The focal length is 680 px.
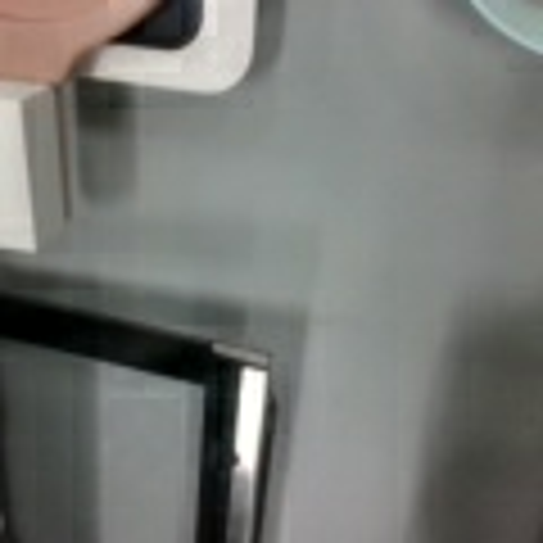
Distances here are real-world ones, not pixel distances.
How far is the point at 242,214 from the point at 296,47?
80 millimetres

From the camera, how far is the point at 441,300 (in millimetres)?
330

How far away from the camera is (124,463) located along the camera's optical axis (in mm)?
404

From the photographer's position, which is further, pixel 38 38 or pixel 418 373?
pixel 418 373

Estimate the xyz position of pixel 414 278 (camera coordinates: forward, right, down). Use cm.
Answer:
(32.7, 5.8, -0.7)

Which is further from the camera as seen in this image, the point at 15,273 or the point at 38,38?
the point at 15,273

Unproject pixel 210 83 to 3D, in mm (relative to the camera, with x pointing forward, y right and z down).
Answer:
(266, -32, -81)

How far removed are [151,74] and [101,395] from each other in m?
0.191

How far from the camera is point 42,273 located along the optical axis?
0.357 meters

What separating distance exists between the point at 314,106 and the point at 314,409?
0.161 metres

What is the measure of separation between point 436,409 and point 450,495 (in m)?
0.057

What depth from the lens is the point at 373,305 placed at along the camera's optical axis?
33.7 cm

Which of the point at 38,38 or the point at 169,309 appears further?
the point at 169,309

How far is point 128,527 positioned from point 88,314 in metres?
0.166

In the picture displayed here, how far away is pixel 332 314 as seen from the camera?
0.342 meters

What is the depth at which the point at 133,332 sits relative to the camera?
320 mm

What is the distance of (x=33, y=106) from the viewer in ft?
0.816

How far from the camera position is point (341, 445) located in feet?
1.238

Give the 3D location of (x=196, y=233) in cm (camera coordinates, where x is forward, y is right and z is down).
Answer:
(33.4, -4.7, -2.9)

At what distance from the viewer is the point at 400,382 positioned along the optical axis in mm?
354

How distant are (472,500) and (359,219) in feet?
0.573
